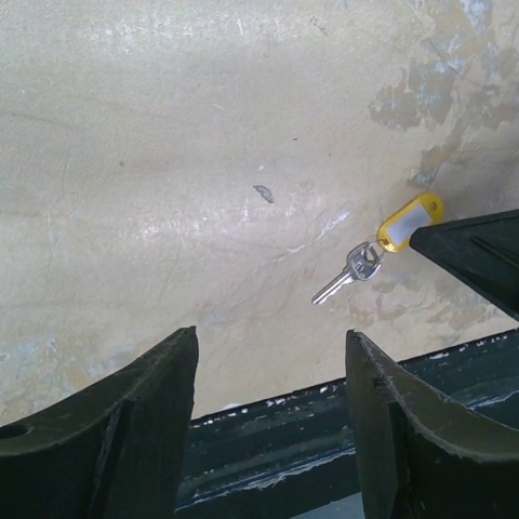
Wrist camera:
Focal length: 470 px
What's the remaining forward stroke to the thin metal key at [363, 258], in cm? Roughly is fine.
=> Roughly 12 cm
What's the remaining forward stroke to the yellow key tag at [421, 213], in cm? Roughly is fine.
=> Roughly 15 cm
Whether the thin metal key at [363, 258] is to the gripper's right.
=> Yes
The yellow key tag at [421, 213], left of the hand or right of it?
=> Right
